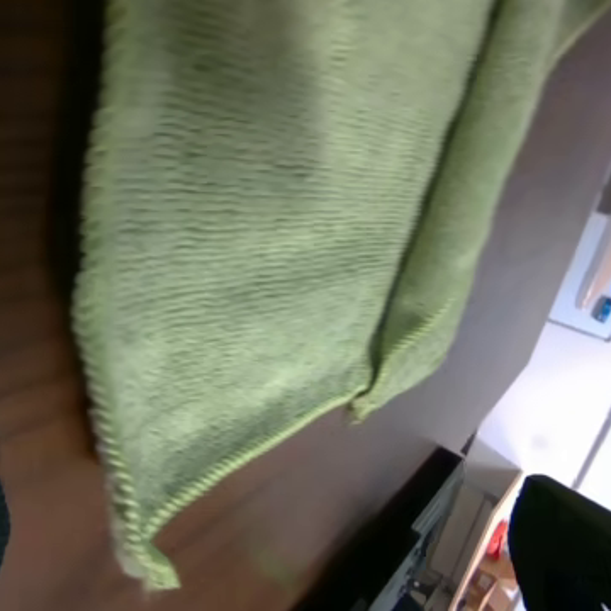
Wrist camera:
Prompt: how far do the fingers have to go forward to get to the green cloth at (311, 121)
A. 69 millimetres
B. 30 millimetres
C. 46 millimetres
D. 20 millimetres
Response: A.

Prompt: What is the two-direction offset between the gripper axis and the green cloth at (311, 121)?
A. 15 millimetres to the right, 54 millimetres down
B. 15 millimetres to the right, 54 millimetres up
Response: B.

